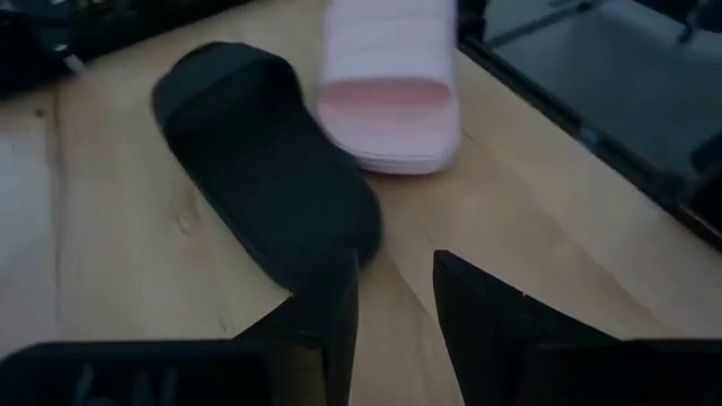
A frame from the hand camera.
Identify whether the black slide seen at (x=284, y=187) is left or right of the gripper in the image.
Left
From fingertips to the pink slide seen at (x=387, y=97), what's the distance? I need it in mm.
162 mm
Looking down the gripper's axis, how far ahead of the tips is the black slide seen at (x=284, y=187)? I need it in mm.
120 mm
